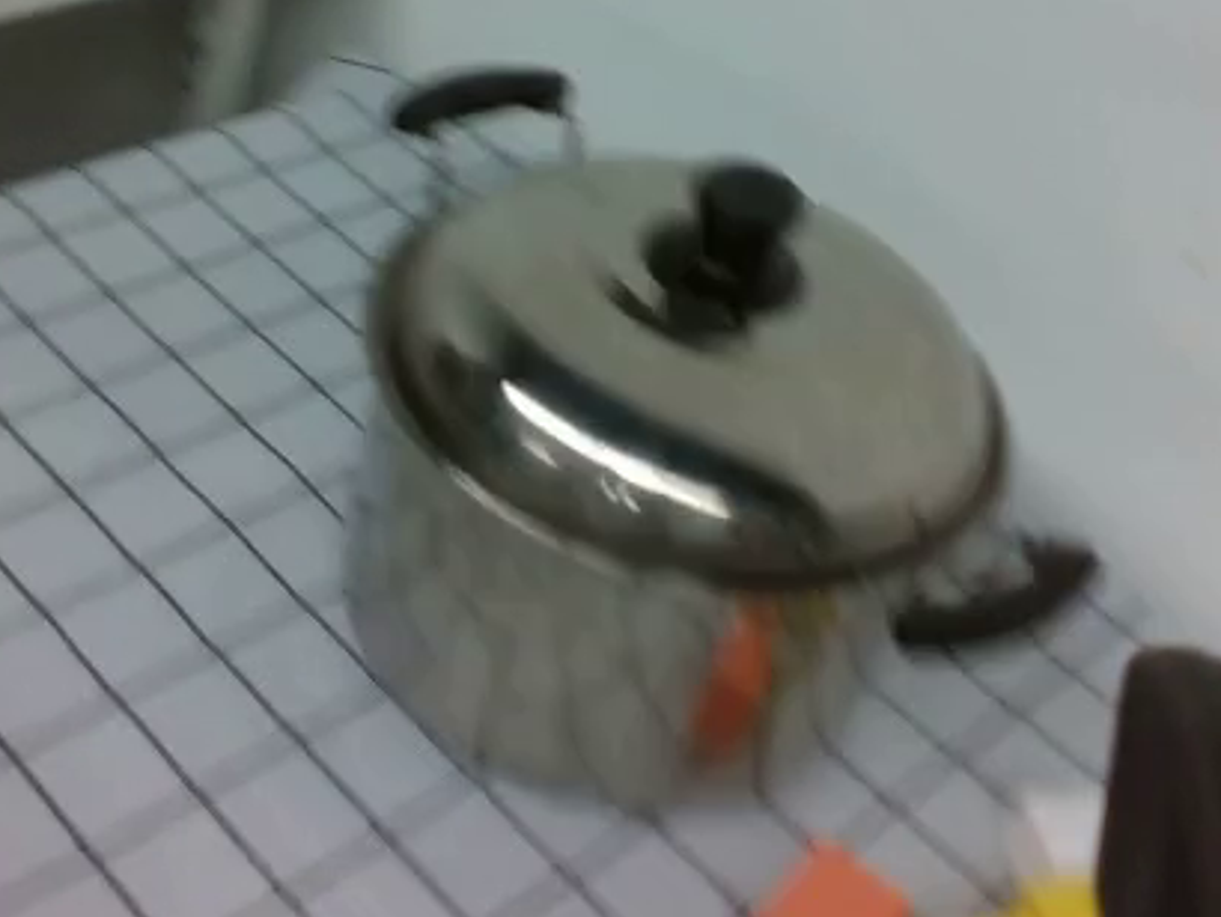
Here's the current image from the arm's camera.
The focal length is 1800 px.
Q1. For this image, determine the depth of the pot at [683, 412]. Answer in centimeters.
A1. roughly 56.4 centimeters

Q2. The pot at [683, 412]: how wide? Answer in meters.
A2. roughly 0.206 meters

